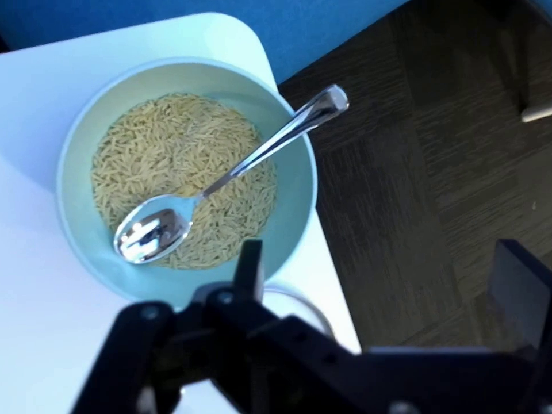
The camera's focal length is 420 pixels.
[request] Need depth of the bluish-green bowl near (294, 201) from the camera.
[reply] 294mm
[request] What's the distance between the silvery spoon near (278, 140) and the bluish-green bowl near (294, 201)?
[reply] 57mm
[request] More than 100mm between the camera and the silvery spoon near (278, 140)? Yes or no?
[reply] yes
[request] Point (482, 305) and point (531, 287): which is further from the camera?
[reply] point (482, 305)
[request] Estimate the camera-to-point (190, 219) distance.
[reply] 283mm
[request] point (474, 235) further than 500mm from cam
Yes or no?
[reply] yes
